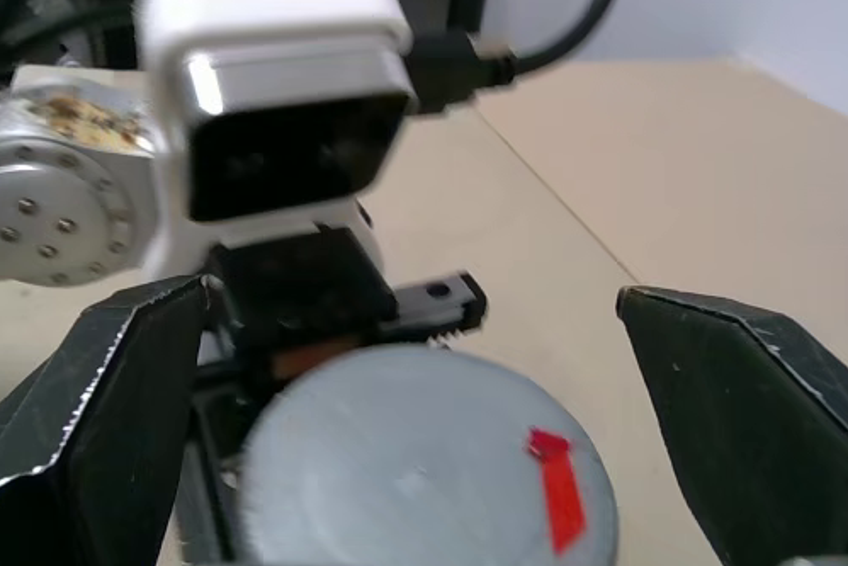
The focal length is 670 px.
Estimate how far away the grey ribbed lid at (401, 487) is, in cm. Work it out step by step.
True span ≈ 5.1 cm
Opposite edges: (238, 487), (610, 487)
Apparent span = 610 − 238 = 372 px
Depth = focal length × true span ÷ apparent span = 670 × 5.1 ÷ 372 = 9.2 cm
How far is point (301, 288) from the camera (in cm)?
15.0
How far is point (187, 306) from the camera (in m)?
0.09
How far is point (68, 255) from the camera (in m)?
0.20
